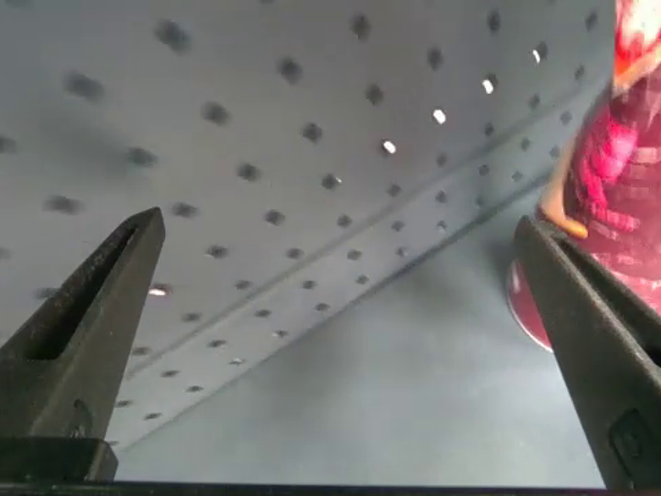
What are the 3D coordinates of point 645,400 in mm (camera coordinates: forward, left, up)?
(80, -54, -26)

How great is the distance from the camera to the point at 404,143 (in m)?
0.18

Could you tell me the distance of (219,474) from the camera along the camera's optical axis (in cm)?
20.5

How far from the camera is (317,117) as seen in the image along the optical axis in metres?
0.15

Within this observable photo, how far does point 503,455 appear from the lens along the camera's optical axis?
19.1 centimetres

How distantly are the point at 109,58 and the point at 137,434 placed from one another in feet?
0.59

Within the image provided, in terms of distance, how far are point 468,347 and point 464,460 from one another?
0.167 feet

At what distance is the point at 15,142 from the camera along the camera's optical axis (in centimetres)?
10.4

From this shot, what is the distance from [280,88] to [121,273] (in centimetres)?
7.1

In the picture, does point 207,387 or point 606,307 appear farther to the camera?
point 207,387

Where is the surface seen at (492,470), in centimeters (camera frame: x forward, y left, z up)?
(18.9, -6.7, -9.2)

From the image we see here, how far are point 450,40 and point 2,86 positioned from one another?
132 millimetres

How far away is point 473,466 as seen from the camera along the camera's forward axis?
19.1 cm

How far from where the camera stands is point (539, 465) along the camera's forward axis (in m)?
0.19

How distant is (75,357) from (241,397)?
0.512ft

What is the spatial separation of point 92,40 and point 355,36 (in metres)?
0.07

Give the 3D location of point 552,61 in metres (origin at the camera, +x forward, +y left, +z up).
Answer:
(0.191, -0.092, 0.077)

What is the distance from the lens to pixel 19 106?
0.326ft

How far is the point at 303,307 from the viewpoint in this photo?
0.715 ft

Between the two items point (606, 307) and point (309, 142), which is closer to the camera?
point (606, 307)

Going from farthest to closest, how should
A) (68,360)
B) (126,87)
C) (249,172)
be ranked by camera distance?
(249,172), (126,87), (68,360)

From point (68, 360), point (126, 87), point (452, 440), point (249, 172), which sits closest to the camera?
point (68, 360)

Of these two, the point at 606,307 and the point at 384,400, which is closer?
the point at 606,307
